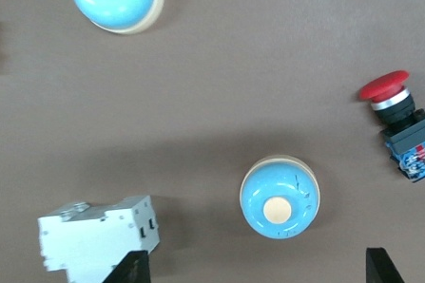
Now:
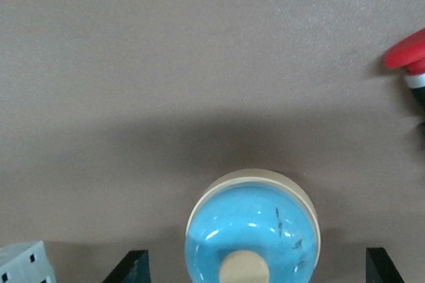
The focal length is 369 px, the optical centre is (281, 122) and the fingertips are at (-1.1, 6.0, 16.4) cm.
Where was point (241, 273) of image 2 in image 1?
[276, 208]
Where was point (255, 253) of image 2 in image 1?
[283, 198]
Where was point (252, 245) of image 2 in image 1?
[282, 194]
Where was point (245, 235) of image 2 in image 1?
[278, 189]
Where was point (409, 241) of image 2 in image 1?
[372, 200]
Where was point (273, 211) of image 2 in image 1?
[294, 177]
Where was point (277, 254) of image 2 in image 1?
[295, 200]
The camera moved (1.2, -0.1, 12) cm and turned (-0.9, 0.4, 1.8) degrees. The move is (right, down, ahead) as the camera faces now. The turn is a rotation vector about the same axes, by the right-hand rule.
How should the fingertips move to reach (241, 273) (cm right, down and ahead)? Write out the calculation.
In image 1: (276, 208)
Lens distortion: small
Corrected for the turn = (276, 208) rotated by (0.9, -0.4, -1.8) degrees = (276, 202)
Disparity in y = 202 - 273 = -71 px
Pixels from centre = 202 - 122 = 80 px
Depth = (focal length * move down - pixels from centre * move ahead) / disparity = (369 * (-0.1) - 80 * 12) / (-71) = (-36.9 - 960) / (-71) = -996.9 / (-71) = 14.0 cm
Right of the camera = (x - centre x) * depth / focal length = (241 - 281) * 14.0 / 369 = -1.5 cm
Down from the camera = (y - centre y) * depth / focal length = (273 - 122) * 14.0 / 369 = 5.7 cm
Offset = (right, down, depth) - fingertips = (-1.5, 5.7, 14.0) - (-1.1, 6.0, 16.4) = (-0.4, -0.3, -2.4) cm
Between the fingers? yes
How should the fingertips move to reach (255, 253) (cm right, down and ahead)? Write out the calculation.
In image 1: (283, 198)
Lens distortion: small
Corrected for the turn = (283, 198) rotated by (0.9, -0.4, -1.8) degrees = (283, 192)
Disparity in y = 192 - 253 = -61 px
Pixels from centre = 192 - 122 = 70 px
Depth = (focal length * move down - pixels from centre * move ahead) / disparity = (369 * (-0.1) - 70 * 12) / (-61) = (-36.9 - 840) / (-61) = -876.9 / (-61) = 14.4 cm
Right of the camera = (x - centre x) * depth / focal length = (255 - 281) * 14.4 / 369 = -1.0 cm
Down from the camera = (y - centre y) * depth / focal length = (253 - 122) * 14.4 / 369 = 5.1 cm
Offset = (right, down, depth) - fingertips = (-1.0, 5.1, 14.4) - (-1.1, 6.0, 16.4) = (0.1, -0.9, -2.0) cm
Between the fingers? maybe
